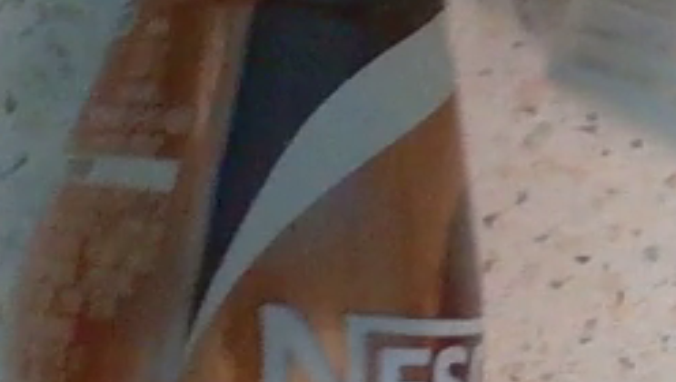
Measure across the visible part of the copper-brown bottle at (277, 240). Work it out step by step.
True span ≈ 4.8 cm
Edge pixels: (47, 210), (477, 266)
Apparent span = √((477 − 47)² + (266 − 210)²) = 434 px
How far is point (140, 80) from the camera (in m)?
0.115
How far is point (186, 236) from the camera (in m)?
0.108
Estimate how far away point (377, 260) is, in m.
0.111
